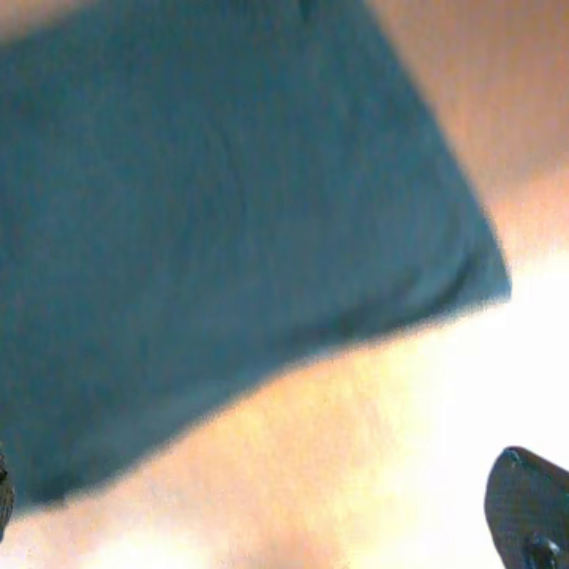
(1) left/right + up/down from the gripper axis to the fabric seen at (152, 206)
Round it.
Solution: Go 0.09 meters left and 0.05 meters down.
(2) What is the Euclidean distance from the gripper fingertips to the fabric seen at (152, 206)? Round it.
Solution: Distance is 0.38 meters.
